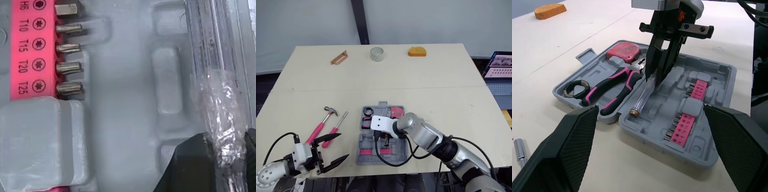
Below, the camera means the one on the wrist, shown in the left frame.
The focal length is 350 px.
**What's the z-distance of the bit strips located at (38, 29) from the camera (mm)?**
Measured from the camera, the bit strips located at (38, 29) is 133 millimeters away.

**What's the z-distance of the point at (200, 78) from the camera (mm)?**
Measured from the camera, the point at (200, 78) is 102 millimeters away.

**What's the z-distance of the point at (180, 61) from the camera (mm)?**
Measured from the camera, the point at (180, 61) is 124 millimeters away.

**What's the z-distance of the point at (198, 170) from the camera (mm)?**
Measured from the camera, the point at (198, 170) is 73 millimeters away.

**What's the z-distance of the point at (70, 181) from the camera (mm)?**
Measured from the camera, the point at (70, 181) is 119 millimeters away.

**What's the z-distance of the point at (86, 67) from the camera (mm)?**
Measured from the camera, the point at (86, 67) is 132 millimeters away.

